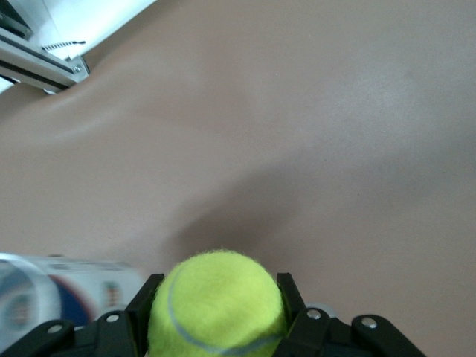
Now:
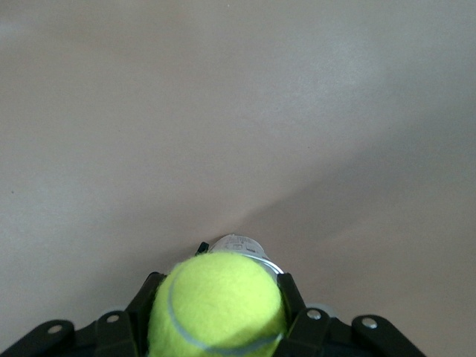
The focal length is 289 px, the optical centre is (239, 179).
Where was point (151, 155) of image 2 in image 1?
[214, 207]
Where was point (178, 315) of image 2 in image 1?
moved
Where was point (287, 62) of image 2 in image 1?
[332, 118]
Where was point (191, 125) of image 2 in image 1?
[248, 180]
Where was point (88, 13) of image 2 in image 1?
[163, 95]
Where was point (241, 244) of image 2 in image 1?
hidden
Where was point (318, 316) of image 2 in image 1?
on the gripper
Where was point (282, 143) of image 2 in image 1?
[332, 193]
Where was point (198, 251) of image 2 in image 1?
hidden
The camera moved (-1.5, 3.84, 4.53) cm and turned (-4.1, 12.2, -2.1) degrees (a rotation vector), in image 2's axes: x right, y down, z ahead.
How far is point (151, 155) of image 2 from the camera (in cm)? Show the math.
Same point in image 1: (214, 207)
Lens distortion: small
Without the rotation = (214, 207) rotated by (4.1, -12.2, 2.1) degrees = (149, 185)
Shift in y = 185 − 155 = 30 px
Pixels from centre = 185 − 179 = 6 px
Depth = (focal length × move down − pixels from centre × move ahead) ÷ shift = (289 × 3.84 − 6 × 4.53) ÷ 30 = (1109.76 − 27.18) ÷ 30 = 1082.58 ÷ 30 = 36.1 cm
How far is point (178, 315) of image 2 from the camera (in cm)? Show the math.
Same point in image 1: it moved, so can't triangulate
Estimated depth ≈ 11.2 cm
